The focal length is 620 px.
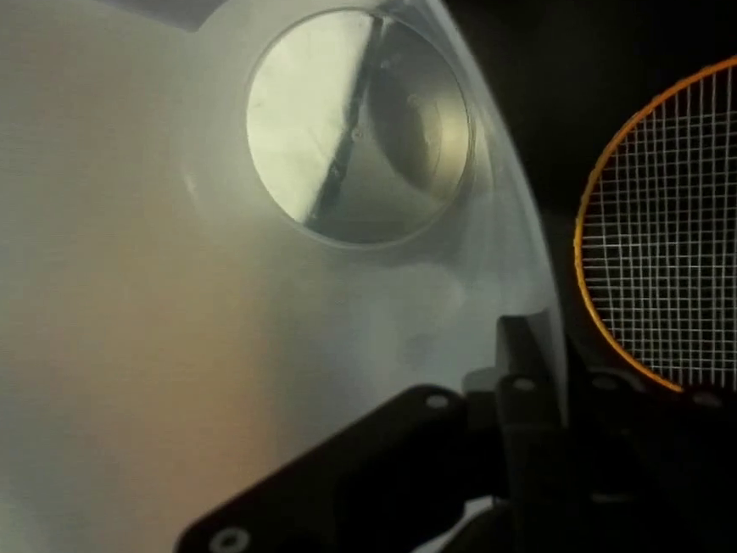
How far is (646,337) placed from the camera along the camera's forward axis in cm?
52.9

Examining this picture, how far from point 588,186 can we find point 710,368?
0.194 metres

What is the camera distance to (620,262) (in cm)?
51.2

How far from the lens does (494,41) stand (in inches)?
19.30

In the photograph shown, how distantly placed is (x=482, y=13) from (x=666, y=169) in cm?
18.9

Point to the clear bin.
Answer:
(153, 254)

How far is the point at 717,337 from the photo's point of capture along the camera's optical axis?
50.7 centimetres

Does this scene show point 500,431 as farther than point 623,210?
No

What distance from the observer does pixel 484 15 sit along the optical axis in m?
0.486

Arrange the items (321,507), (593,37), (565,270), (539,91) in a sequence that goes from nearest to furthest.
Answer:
1. (321,507)
2. (593,37)
3. (539,91)
4. (565,270)

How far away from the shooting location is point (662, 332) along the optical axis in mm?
522

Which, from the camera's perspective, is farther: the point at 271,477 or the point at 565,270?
the point at 565,270

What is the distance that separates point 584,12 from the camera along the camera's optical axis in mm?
456

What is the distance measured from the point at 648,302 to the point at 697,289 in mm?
40

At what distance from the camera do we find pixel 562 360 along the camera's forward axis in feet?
0.449

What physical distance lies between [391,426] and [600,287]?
46.1 cm

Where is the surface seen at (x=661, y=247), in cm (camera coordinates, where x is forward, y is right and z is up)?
(49.6, 24.2, 2.4)

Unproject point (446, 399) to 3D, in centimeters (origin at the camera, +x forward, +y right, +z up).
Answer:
(11.9, 1.5, -2.4)
